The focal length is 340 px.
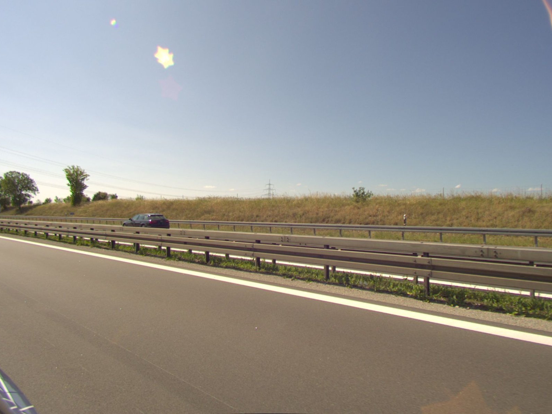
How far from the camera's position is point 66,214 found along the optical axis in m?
62.2

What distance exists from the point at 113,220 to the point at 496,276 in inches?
1731

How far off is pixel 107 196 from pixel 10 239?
47.0 m

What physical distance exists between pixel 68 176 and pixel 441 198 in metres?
64.3

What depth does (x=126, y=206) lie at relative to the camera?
5155 centimetres

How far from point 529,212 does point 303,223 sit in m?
14.5

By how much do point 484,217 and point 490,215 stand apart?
33 cm

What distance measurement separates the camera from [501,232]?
1643 centimetres

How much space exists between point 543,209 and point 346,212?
12.0 metres

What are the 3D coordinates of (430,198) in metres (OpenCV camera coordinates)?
(10.96, -0.62, 24.62)

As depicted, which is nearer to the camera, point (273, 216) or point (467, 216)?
point (467, 216)

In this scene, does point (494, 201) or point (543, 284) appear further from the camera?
point (494, 201)

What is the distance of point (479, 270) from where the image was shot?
520 cm

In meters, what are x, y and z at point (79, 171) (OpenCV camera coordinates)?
(-37.97, -6.59, 66.09)

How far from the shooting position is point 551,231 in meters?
15.2

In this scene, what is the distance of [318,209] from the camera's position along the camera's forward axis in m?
28.6

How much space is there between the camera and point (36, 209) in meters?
78.9

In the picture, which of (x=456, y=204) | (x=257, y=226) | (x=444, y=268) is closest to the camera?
(x=444, y=268)

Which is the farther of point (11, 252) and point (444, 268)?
point (11, 252)

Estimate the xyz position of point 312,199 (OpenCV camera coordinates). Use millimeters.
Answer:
(3513, -668, 33689)

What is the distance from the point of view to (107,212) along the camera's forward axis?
52822 mm

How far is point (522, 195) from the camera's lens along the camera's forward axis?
853 inches

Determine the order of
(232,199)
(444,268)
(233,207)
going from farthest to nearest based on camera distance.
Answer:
(232,199), (233,207), (444,268)
